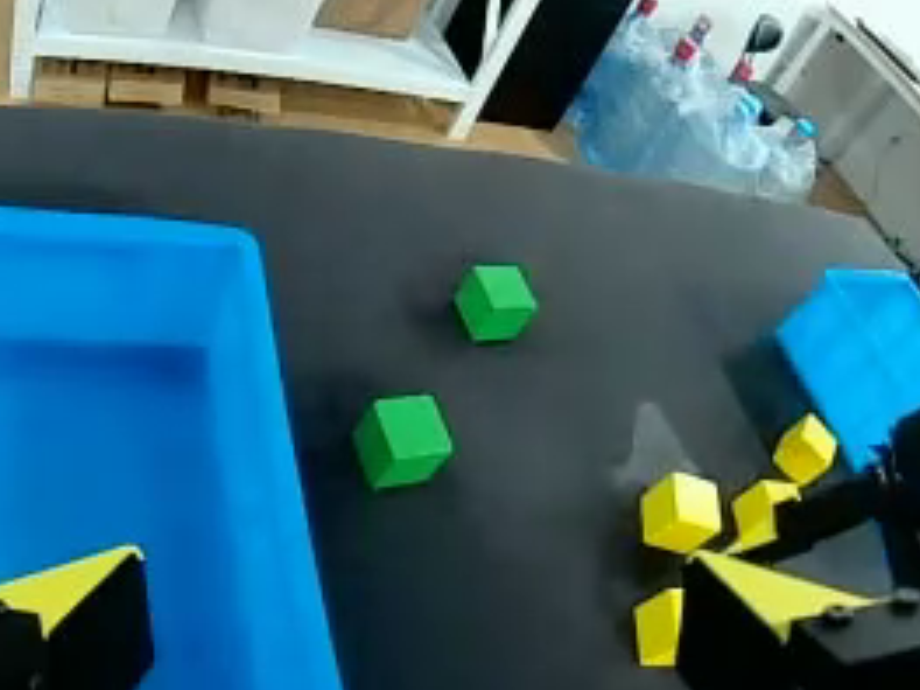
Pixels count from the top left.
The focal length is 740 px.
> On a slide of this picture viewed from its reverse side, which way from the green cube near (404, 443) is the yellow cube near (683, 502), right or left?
Left
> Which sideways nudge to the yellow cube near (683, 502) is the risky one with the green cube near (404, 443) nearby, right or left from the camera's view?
Left
